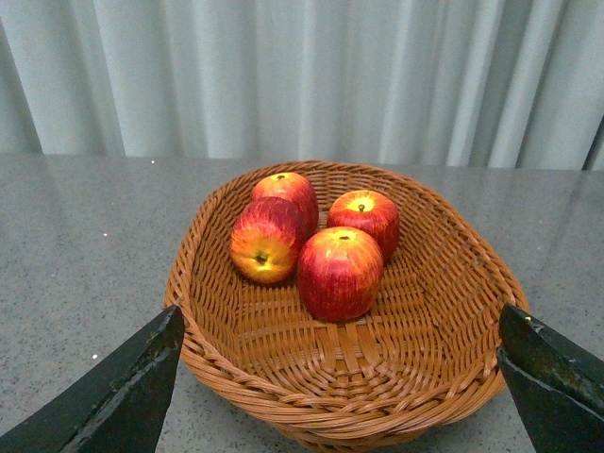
Query: Is the apple basket at [361, 384] right of the gripper or left of it?
Result: Right, no doubt.
Query: how far forward along the gripper's axis is the apple basket at [361, 384] relative to the finger tips
Report lengths in centimetres.
Result: About 8.6 cm.
